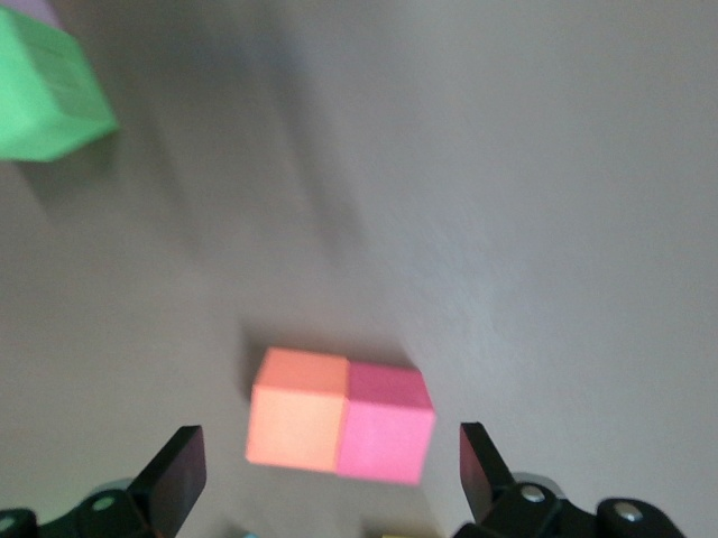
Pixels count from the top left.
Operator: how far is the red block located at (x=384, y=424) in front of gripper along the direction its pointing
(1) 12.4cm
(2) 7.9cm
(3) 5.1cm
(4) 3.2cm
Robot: 1
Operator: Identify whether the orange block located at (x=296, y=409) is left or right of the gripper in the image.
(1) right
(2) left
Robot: 2
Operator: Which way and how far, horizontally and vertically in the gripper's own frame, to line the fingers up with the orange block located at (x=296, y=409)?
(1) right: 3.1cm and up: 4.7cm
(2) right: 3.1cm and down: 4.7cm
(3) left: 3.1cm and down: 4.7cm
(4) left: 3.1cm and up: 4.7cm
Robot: 3
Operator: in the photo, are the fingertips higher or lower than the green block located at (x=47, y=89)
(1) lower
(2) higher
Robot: 1
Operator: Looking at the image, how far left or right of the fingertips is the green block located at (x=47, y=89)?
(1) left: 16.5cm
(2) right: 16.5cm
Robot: 1
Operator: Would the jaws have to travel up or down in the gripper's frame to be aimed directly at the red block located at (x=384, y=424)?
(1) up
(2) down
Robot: 2
